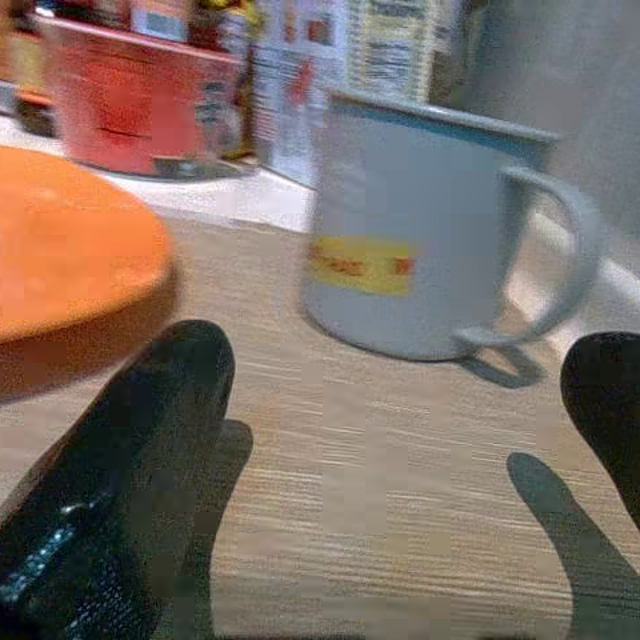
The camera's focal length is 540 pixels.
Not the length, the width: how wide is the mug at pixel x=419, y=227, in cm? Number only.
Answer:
8.8
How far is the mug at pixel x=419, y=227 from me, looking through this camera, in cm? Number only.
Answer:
15.9
